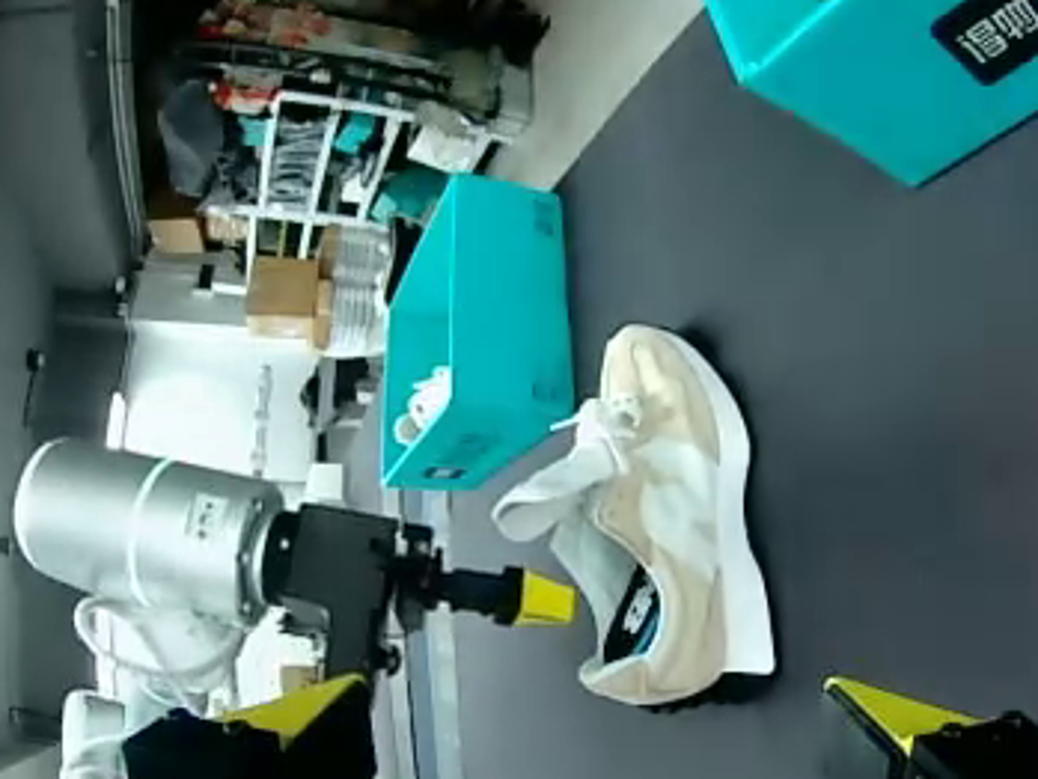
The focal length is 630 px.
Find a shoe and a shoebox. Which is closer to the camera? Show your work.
Shoe: pixel (637, 509), depth ≈ 39.0 cm
Shoebox: pixel (480, 307), depth ≈ 63.6 cm
Depths: 39.0 < 63.6
Answer: shoe
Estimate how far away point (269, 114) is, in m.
2.775
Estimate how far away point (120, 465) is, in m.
0.312
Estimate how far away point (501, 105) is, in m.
2.978
